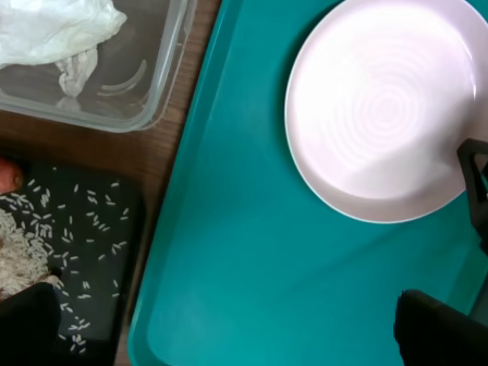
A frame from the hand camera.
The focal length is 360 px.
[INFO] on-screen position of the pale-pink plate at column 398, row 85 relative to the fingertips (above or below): above
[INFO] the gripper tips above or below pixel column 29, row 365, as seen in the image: above
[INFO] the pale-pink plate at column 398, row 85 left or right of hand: right
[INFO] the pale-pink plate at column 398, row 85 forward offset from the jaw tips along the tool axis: 0.22 metres
